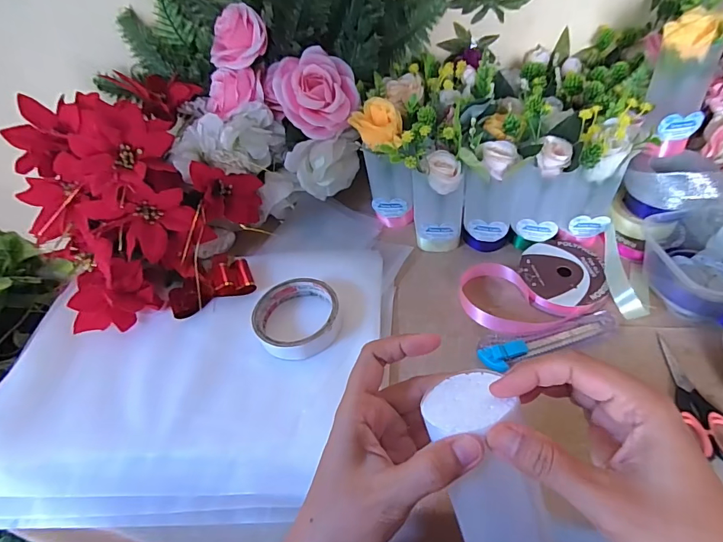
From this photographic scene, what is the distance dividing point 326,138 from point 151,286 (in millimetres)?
259

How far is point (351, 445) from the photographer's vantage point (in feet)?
0.762

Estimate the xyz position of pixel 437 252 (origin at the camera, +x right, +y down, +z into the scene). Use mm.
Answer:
(95, -23, 511)

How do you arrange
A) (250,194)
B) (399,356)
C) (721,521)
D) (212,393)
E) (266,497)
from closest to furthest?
(721,521), (399,356), (266,497), (212,393), (250,194)

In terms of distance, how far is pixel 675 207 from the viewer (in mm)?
418

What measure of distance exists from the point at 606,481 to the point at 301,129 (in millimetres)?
454

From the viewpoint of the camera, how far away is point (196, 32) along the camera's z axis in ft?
1.856

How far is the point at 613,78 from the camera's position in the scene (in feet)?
1.530

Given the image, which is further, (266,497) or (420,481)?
(266,497)

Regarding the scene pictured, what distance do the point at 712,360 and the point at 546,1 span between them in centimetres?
43.7

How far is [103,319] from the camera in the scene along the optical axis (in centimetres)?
48.7

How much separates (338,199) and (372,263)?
11.8cm

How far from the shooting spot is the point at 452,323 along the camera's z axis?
0.432 metres

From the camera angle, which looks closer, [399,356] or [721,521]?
[721,521]

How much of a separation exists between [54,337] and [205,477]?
24.7 cm

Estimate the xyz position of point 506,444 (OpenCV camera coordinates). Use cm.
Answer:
(7.0, 8.3, 19.7)

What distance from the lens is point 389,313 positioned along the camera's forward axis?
0.449 metres

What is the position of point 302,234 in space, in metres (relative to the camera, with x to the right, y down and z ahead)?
(-0.073, -0.046, 0.543)

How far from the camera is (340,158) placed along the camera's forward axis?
51.8 cm

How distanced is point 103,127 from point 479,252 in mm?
416

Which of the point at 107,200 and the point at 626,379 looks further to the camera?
the point at 107,200

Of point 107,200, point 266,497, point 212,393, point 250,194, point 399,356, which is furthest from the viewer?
point 250,194

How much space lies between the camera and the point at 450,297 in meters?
0.453
